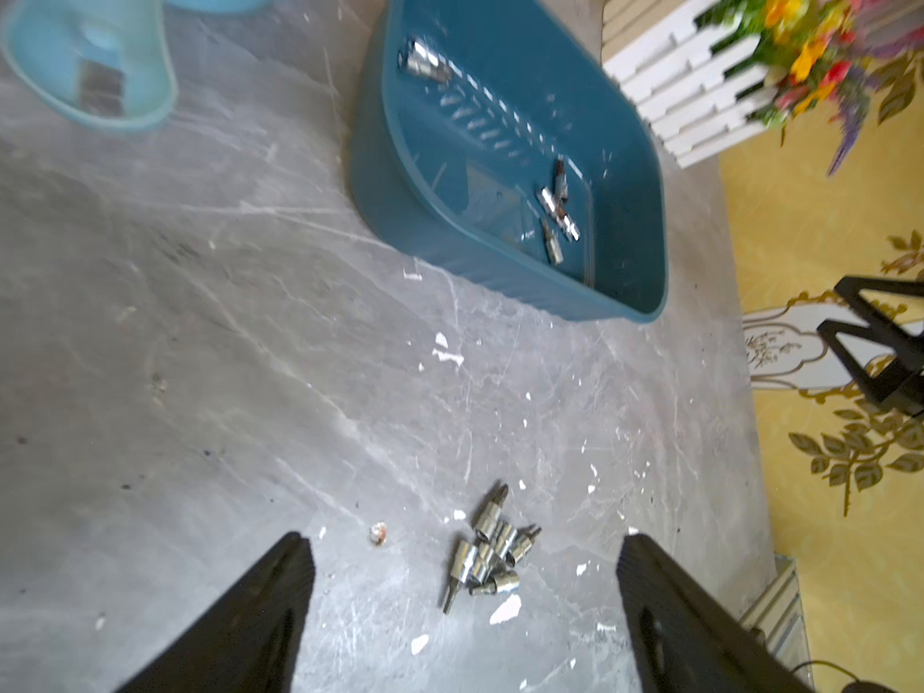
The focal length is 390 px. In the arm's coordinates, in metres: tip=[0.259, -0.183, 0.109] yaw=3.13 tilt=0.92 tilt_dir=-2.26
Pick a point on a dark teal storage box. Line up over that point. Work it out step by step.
Dark teal storage box: pixel (455, 148)
Going straight down, the gripper lands at: (312, 493)
Error right in the picture ≈ 0.080 m
Error up in the picture ≈ 0.200 m
Picture right, in the arm's axes = (cos(yaw), sin(yaw)) = (cos(3.13), sin(3.13)) = (-1.000, 0.012)
Picture up, in the arm's axes = (-sin(yaw), cos(yaw)) = (-0.012, -1.000)
Move = error right × picture right + error up × picture up = 0.080 × (-1.000, 0.012) + 0.200 × (-0.012, -1.000) = (-0.082, -0.199) m
Target = tip + move = (0.259, -0.183) + (-0.082, -0.199) = (0.177, -0.382) m
Length of the move = √((-0.082)² + (-0.199)²) = 0.215 m
Already lined up (within 0.02 m)? 0.215 ≥ 0.02, so no
